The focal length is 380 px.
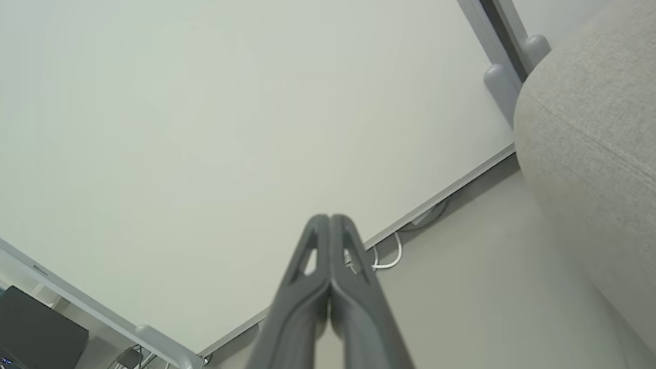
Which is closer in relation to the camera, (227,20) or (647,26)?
(647,26)

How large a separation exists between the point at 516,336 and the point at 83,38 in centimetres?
81.6

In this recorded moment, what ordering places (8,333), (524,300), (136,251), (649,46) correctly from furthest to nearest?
(8,333) > (136,251) > (524,300) > (649,46)

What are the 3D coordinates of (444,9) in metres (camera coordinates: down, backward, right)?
(-0.283, -0.619, 0.188)

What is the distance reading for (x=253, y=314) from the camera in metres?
0.903

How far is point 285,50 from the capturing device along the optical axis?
2.073 feet

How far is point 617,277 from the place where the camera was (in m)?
0.292

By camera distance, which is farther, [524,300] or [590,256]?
[524,300]

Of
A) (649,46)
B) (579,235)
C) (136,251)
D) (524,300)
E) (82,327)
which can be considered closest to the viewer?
(649,46)

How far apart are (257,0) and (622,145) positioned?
1.736 feet

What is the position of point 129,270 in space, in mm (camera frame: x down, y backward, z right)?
(189, -819, -437)

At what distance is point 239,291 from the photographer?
86.7 cm

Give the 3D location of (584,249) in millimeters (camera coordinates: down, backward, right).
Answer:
(61, -343, 241)

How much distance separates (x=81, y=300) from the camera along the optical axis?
84.1 cm

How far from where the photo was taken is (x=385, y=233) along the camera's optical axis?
815 mm

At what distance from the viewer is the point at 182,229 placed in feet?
2.552

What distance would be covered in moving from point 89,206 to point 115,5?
38.3 cm

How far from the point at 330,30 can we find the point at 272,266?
50.1cm

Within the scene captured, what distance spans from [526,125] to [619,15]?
0.122m

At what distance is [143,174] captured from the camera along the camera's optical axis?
0.717 metres

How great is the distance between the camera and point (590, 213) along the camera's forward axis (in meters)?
0.293

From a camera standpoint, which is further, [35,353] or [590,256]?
[35,353]

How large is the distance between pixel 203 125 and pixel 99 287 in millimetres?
477
